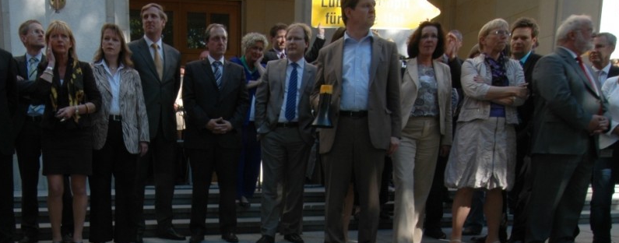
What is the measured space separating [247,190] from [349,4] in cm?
257

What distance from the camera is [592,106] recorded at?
4.22 metres

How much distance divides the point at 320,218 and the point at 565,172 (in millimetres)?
2481

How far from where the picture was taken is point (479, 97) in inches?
167

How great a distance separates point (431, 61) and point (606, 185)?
75.3 inches

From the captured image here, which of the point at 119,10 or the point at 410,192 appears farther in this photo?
the point at 119,10

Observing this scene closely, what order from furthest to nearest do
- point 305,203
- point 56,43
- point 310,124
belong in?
point 305,203 > point 310,124 > point 56,43

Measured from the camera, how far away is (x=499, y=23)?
4.32 m

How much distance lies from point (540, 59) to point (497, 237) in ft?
5.19

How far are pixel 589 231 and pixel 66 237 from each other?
5.46m

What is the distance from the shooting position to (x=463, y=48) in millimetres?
11957

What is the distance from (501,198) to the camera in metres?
4.41

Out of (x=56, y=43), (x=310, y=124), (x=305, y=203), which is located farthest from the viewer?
(x=305, y=203)

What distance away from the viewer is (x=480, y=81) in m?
4.26

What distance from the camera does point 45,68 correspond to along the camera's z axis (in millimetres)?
3912

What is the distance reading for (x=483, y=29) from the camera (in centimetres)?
440

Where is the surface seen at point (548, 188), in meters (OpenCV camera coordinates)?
(1.98, 0.56, 4.24)

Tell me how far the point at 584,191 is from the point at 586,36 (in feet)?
4.28

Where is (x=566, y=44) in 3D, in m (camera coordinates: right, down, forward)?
(2.16, -0.65, 4.31)

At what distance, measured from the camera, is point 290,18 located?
10.6 m

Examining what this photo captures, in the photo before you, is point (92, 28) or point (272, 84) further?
point (92, 28)

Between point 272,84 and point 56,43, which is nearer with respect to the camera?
point 56,43

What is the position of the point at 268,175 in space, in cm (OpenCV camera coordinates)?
(-39, 51, 462)
